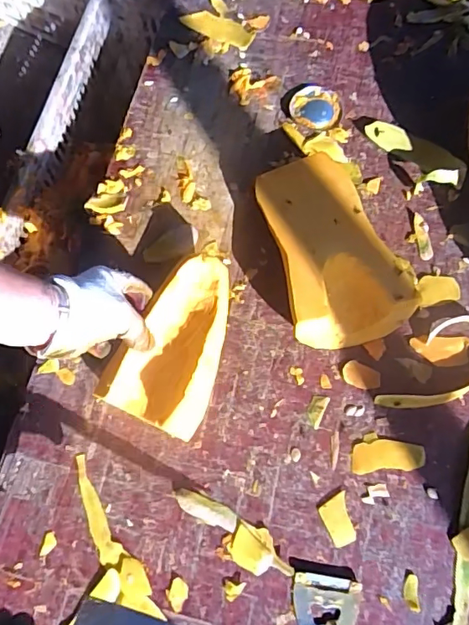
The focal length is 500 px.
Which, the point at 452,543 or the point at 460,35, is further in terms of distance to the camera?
the point at 460,35

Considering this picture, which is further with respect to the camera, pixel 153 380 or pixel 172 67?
pixel 172 67

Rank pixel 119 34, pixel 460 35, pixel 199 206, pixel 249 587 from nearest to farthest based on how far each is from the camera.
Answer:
pixel 249 587
pixel 199 206
pixel 460 35
pixel 119 34

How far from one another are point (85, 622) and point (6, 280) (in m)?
0.248

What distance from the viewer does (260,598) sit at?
0.450 metres

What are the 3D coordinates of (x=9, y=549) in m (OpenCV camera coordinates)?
(-0.210, 0.221, 0.466)

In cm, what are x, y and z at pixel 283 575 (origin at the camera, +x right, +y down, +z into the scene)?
(4.5, 24.0, 45.5)

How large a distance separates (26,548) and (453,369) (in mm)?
453

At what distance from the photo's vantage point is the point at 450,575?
1.492ft

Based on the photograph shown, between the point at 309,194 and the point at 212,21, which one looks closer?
the point at 309,194

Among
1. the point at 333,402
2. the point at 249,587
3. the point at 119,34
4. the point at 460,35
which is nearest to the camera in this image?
the point at 249,587

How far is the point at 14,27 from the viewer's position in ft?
4.033

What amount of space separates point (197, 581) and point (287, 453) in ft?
0.465

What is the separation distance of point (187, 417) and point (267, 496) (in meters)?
0.113

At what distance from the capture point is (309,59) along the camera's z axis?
65.5cm

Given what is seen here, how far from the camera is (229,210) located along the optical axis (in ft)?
1.912

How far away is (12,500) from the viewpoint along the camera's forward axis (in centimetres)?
48.1

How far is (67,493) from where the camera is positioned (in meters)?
0.481

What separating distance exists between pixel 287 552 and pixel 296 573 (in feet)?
0.061

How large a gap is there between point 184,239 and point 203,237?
0.022 m

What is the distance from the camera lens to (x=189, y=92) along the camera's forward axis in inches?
25.31

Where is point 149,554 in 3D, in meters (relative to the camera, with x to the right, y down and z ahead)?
(-0.079, 0.225, 0.466)

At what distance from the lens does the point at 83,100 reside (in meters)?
0.814
